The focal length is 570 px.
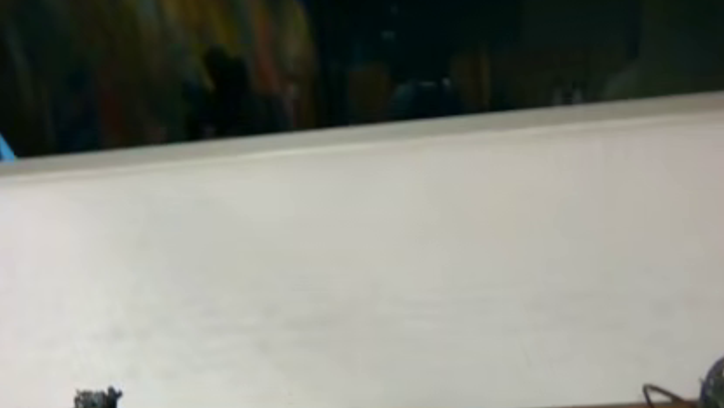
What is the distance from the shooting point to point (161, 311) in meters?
0.732

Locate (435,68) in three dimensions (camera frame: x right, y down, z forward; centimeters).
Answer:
(9.3, -16.8, 71.7)

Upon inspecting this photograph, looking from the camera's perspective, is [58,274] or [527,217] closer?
[527,217]

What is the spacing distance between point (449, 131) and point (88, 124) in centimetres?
47.6

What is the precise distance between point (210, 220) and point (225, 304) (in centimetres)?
10.8

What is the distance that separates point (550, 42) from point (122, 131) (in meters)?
0.560

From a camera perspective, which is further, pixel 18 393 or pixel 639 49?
pixel 18 393

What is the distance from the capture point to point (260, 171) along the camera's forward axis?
0.687 metres

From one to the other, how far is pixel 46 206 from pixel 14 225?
52 millimetres

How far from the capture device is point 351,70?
72.9 centimetres

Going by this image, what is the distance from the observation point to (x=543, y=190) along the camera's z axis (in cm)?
65.3

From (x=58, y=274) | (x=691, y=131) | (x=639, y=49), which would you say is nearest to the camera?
(x=691, y=131)

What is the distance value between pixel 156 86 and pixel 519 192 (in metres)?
0.479

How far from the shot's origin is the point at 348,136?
0.673 m

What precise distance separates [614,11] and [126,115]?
0.630 meters

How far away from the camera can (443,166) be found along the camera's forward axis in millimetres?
662

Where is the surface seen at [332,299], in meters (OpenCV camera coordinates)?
(-0.036, 0.119, 0.704)

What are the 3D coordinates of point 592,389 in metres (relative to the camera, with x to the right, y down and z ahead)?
(0.294, 0.236, 0.687)

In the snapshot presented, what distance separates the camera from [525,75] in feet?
2.313

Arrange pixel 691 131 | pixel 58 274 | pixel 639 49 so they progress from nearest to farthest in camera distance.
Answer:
pixel 691 131 < pixel 639 49 < pixel 58 274

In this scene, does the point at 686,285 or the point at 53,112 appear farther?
the point at 53,112

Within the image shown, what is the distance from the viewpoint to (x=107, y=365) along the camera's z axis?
75.4cm

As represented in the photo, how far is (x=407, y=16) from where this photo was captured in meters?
0.711
